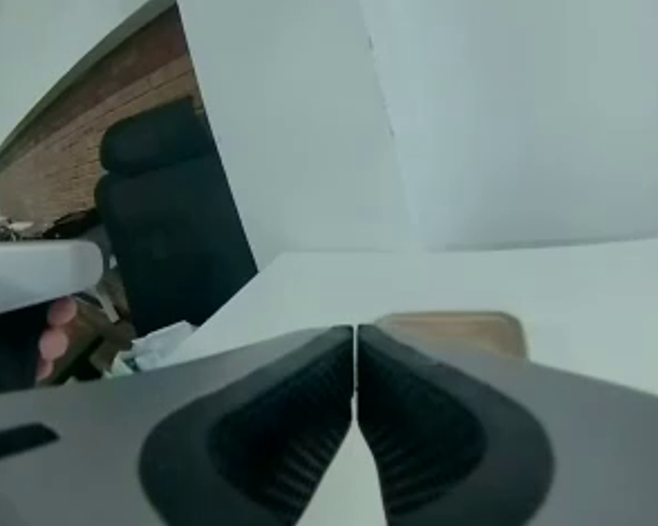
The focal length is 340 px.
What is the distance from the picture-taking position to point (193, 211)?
0.86m

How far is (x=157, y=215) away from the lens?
0.88m

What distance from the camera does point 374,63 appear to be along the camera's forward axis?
1.405 ft

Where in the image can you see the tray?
[450,332]

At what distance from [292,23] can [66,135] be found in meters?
1.69

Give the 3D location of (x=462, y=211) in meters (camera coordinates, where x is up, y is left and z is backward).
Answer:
(0.102, -0.286, -0.689)

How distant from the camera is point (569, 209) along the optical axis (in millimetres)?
573

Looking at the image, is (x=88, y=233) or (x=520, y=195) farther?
(x=88, y=233)

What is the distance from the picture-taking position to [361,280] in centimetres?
55.6

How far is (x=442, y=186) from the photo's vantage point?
2.225 ft

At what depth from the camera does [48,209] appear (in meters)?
2.15

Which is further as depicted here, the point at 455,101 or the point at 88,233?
the point at 88,233

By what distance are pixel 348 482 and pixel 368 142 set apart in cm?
44.2

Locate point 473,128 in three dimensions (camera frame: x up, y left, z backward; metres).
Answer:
(0.249, -0.280, -0.577)

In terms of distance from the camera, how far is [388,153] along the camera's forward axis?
19.69 inches

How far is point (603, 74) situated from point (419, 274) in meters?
0.47

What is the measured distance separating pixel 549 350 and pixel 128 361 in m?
0.89
